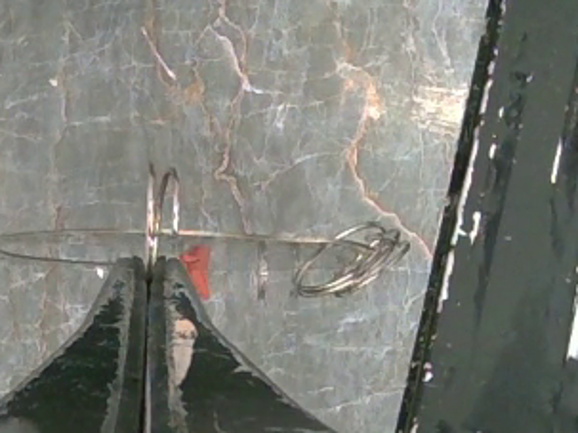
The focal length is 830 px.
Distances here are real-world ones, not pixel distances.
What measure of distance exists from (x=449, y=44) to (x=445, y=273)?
0.114 metres

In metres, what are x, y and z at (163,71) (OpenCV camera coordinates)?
(-0.067, -0.077, 0.429)

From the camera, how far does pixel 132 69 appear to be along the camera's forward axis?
42.9 centimetres

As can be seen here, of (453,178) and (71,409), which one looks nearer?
(71,409)

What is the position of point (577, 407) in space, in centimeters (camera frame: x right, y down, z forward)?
(12.8, 8.6, 40.3)

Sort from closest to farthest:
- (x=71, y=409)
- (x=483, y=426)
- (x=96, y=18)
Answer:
(x=71, y=409)
(x=483, y=426)
(x=96, y=18)

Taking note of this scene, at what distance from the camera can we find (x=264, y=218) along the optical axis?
16.53 inches

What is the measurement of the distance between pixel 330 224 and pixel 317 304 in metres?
0.040

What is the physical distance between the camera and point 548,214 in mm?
414

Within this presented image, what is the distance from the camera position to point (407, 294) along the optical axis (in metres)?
0.414

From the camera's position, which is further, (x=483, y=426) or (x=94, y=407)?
(x=483, y=426)

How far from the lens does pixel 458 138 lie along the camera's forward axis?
0.420 metres

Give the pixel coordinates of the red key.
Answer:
[197,271]

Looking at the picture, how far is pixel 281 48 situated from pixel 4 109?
0.153 m

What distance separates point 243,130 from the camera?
424mm

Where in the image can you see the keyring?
(155,210)

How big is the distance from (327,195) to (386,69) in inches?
2.77

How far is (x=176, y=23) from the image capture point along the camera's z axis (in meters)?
0.431

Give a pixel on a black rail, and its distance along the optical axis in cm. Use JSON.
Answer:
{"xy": [504, 189], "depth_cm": 41.7}

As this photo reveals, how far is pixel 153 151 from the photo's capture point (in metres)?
0.425
